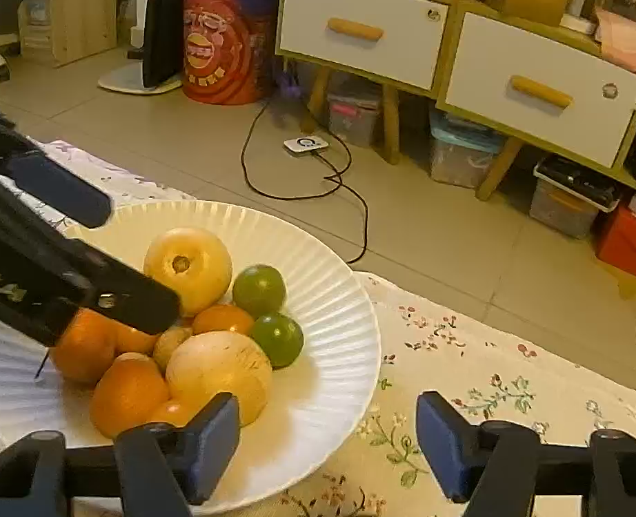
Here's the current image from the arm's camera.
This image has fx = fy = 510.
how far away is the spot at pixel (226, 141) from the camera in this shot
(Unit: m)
1.160
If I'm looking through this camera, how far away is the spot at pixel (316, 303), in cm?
28.7
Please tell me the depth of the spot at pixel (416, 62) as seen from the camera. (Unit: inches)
37.7
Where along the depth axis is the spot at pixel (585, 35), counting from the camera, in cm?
82.9
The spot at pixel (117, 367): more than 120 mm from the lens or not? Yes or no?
Yes.
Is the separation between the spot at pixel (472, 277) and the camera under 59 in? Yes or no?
Yes.
